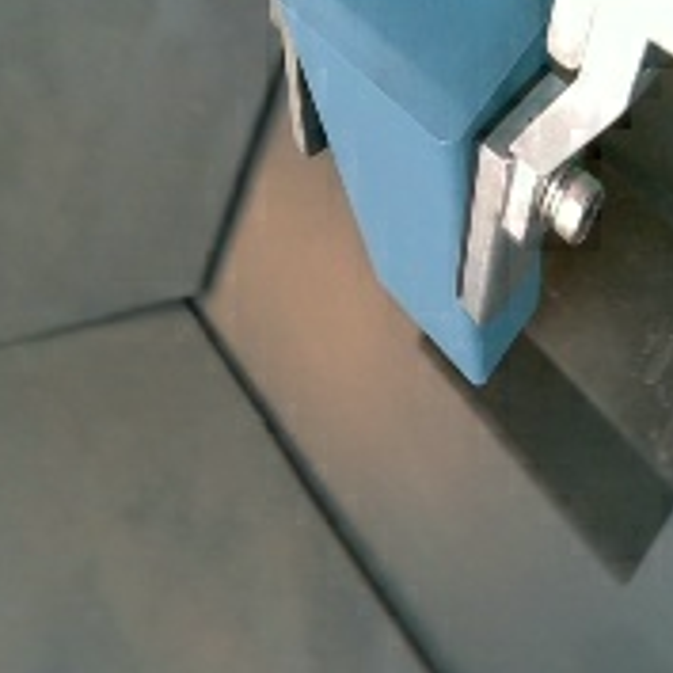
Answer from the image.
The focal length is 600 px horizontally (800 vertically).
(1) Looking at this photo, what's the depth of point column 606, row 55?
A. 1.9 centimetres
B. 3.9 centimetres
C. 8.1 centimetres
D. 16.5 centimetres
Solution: C
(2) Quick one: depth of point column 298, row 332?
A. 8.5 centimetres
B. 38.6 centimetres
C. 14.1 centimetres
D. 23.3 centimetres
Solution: B
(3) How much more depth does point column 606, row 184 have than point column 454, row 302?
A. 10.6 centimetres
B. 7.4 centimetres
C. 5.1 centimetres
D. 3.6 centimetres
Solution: A
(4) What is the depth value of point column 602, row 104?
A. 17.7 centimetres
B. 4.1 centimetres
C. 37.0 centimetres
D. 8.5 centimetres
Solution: D
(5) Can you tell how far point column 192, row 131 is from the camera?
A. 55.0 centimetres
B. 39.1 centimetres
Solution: B
